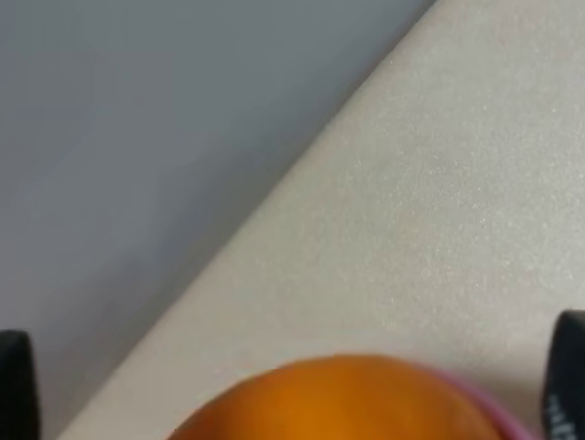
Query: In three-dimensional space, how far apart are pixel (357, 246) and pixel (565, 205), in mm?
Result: It comes to 66 millimetres.
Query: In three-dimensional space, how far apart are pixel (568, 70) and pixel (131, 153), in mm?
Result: It comes to 152 millimetres.
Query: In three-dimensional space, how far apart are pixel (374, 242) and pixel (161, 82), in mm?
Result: It comes to 89 millimetres.
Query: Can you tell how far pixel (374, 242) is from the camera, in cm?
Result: The depth is 25.5 centimetres.
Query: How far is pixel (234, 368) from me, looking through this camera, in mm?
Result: I'd estimate 249 millimetres.
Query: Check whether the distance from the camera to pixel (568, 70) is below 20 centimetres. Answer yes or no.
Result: No.
